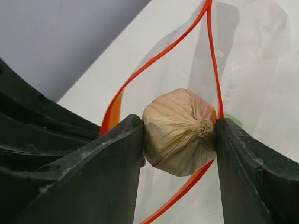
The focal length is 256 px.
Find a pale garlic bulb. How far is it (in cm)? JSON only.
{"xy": [172, 139], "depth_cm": 12.6}
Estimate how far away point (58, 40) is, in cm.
54.6
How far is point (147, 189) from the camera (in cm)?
40.5
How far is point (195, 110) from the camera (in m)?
0.134
